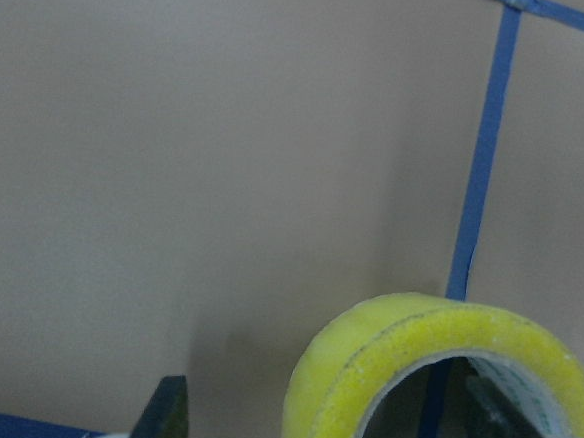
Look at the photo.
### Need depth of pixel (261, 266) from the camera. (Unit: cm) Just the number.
19.2

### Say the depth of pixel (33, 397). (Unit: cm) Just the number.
17.5

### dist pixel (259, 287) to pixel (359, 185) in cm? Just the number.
6.1

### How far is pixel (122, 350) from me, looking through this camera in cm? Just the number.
18.1

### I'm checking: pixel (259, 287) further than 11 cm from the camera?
yes

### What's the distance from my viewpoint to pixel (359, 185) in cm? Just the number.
20.1

